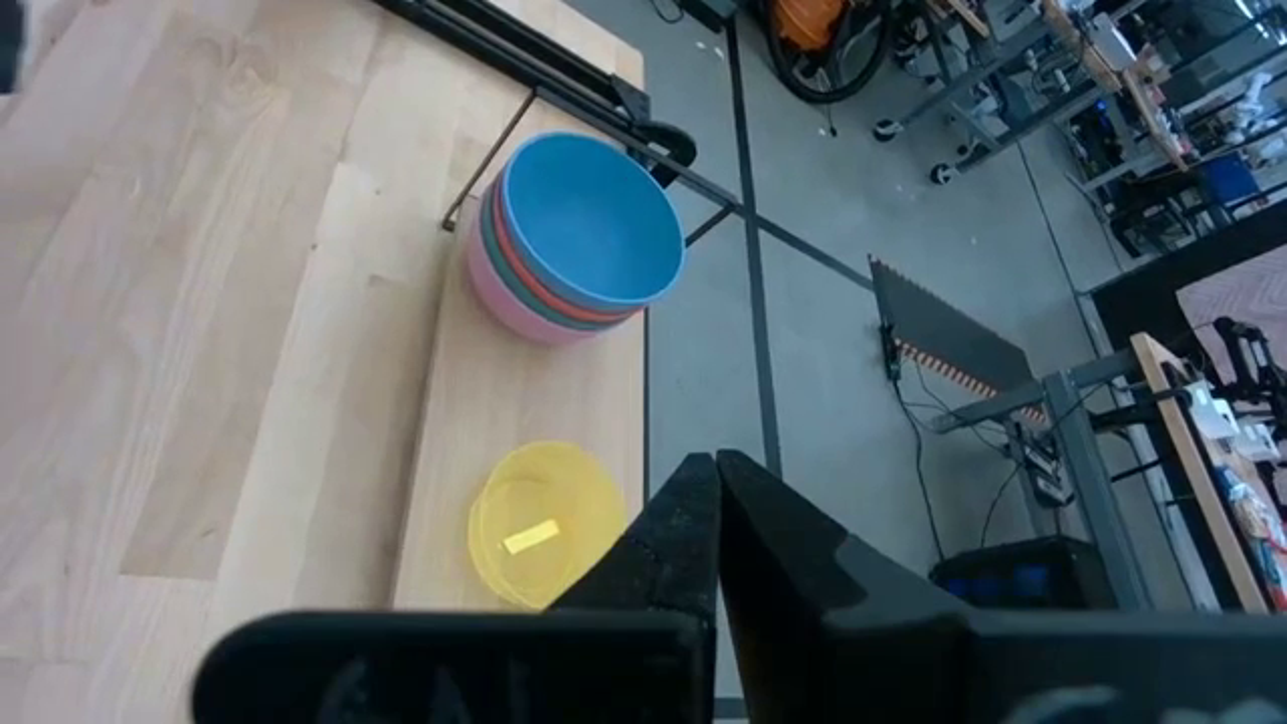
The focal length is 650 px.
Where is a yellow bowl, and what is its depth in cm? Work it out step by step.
Location: (537, 527)
Opposite edges: (482, 578), (596, 464)
Apparent size = √((596 - 482)² + (578 - 464)²) = 161 px
Physical size ≈ 11.2 cm
Depth = focal length · physical size / apparent size = 650 · 11.2 / 161 = 45.2 cm
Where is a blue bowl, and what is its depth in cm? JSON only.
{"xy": [586, 218], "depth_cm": 53.4}
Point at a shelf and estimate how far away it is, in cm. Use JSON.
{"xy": [435, 453], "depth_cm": 46.1}
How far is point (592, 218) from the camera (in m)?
0.535
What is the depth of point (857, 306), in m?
2.726
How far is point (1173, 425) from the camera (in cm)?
206.3
